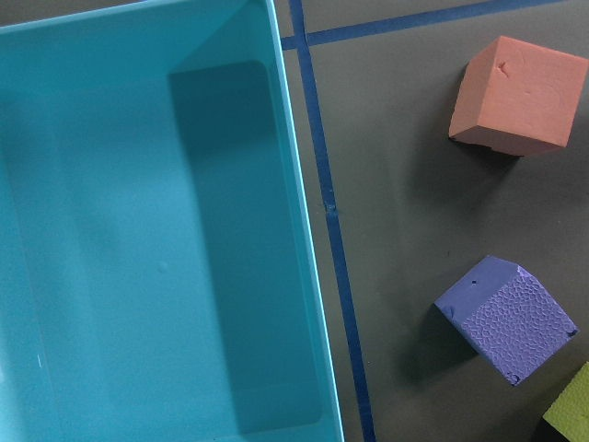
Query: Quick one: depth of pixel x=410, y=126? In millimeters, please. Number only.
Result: 343
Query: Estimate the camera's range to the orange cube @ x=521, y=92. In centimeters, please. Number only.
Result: 28.5
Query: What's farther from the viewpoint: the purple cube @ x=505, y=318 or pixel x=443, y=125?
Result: pixel x=443, y=125
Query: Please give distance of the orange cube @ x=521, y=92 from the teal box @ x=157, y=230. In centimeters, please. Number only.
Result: 28.5
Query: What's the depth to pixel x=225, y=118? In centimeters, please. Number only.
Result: 34.0
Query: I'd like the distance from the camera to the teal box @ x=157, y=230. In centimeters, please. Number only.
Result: 34.6
